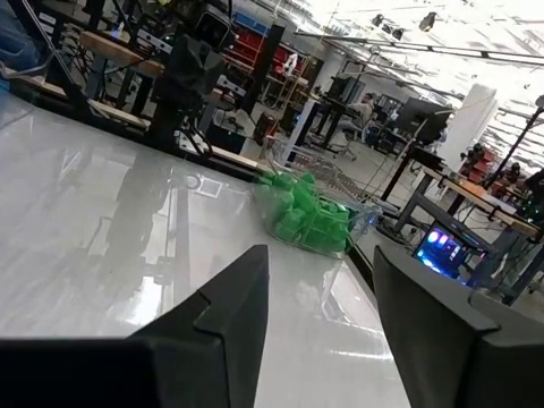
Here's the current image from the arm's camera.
Where along the depth axis is the spot at pixel (372, 110), counting from the camera in feet? Leave out the unit.
16.3

The spot at pixel (466, 149) is it farther from camera than the spot at pixel (460, 40)? Reply YES or NO.
NO

From where the camera stands, is the spot at pixel (207, 203) or the spot at pixel (530, 65) closer?
spot at pixel (207, 203)

